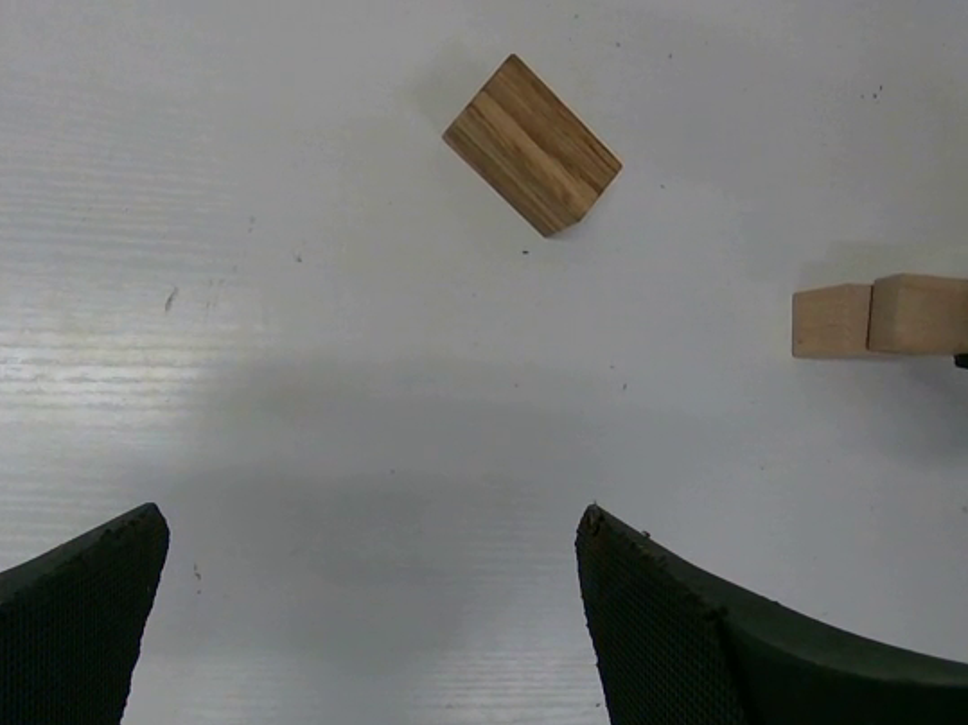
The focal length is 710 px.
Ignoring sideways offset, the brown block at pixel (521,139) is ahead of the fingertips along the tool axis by 0.17 meters.
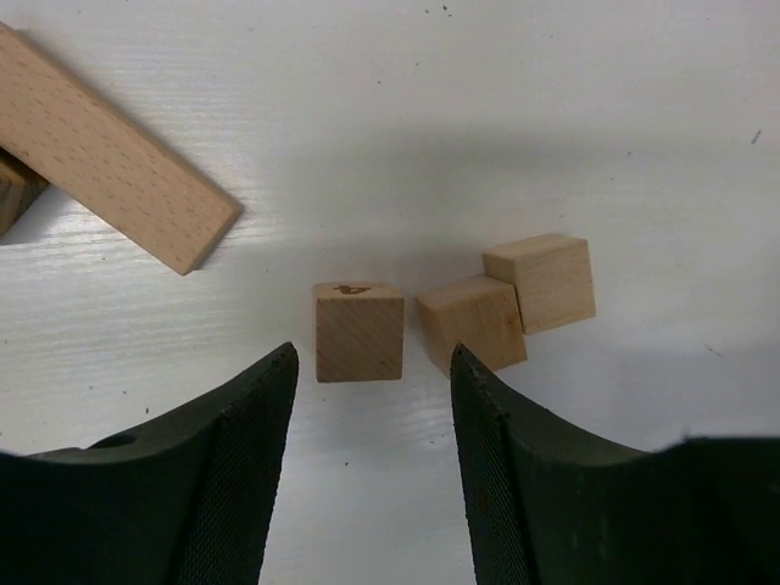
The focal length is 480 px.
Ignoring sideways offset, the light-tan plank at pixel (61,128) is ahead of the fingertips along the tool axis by 0.05 meters.
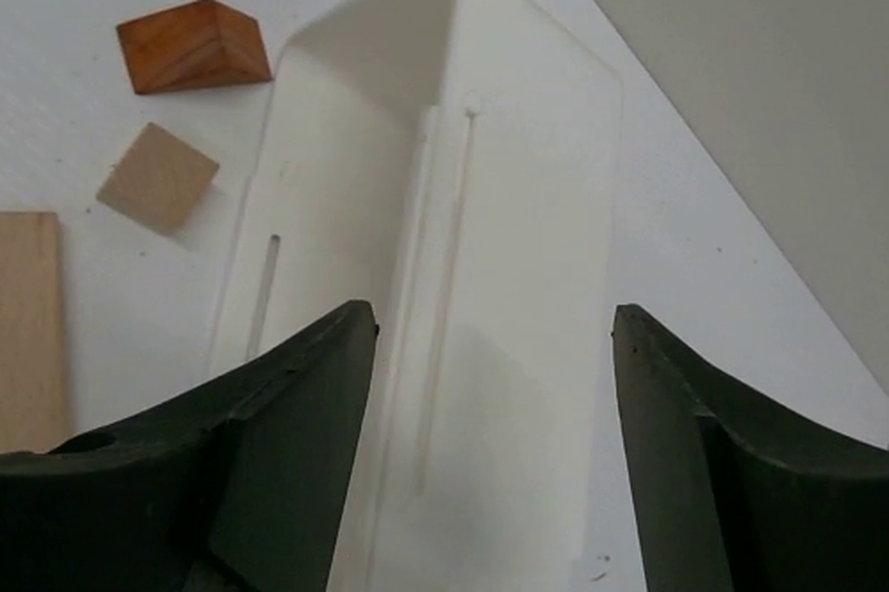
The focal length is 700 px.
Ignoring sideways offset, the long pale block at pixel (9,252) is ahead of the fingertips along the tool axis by 0.07 meters.
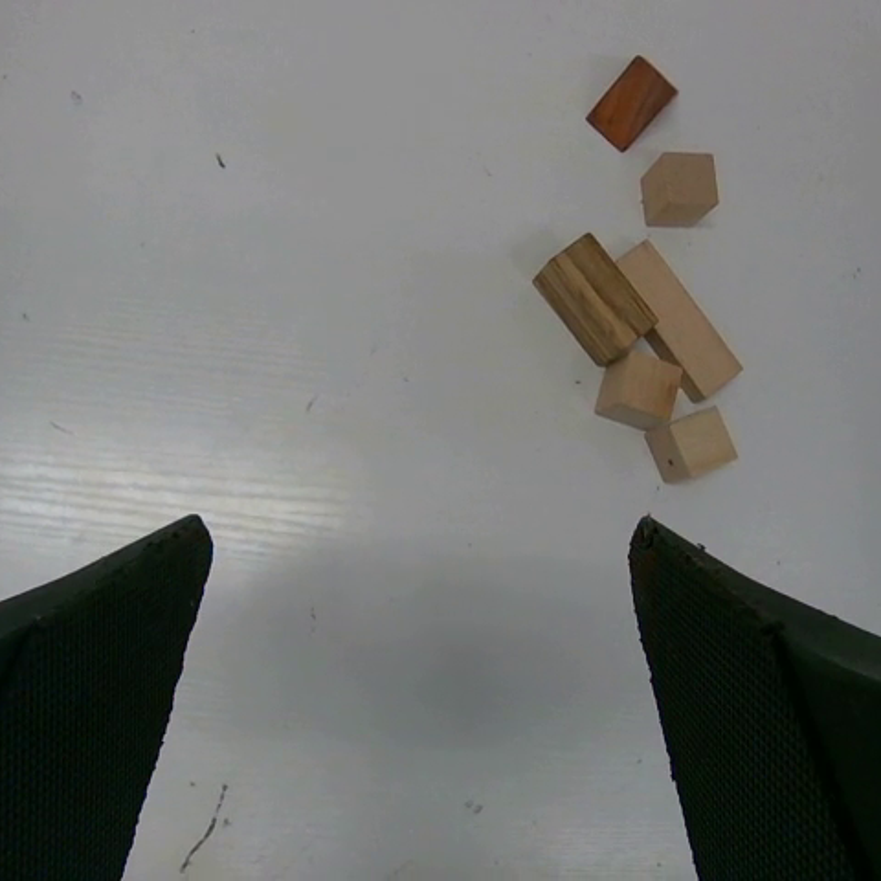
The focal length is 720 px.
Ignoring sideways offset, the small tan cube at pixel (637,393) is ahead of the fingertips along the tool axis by 0.17 meters.
